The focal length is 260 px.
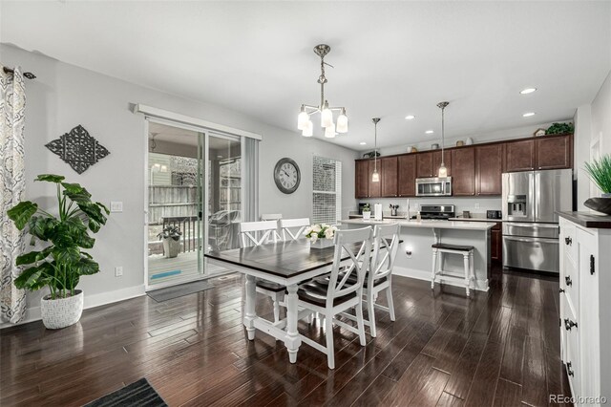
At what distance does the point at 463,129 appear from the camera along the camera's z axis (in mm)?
5340

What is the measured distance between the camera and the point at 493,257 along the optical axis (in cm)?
512

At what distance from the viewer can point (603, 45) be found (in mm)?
2439

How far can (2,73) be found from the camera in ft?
8.01

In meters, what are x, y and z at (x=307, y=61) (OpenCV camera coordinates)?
(0.02, -1.47, 2.73)

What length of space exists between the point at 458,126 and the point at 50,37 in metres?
5.99

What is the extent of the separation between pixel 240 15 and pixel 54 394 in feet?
9.63

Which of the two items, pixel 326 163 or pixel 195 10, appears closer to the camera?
pixel 195 10

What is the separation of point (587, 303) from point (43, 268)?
3.96m

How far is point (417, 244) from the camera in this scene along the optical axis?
4.13m

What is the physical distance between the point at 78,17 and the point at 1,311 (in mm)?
2775

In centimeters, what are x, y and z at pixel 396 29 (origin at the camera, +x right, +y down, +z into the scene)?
(77, -147, 223)

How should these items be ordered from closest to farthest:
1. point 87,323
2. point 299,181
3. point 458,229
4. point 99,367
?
point 99,367
point 87,323
point 458,229
point 299,181

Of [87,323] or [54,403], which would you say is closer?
[54,403]

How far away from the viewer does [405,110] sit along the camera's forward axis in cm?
422

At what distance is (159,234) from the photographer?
3.81m

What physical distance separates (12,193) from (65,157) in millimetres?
574

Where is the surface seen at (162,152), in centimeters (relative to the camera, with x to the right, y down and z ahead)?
(-204, -73, 375)

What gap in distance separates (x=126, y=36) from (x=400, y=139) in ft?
17.8

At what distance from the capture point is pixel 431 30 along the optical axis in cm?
224

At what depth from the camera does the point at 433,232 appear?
3.92m

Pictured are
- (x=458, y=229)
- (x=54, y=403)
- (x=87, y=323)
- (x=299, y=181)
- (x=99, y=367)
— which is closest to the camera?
(x=54, y=403)
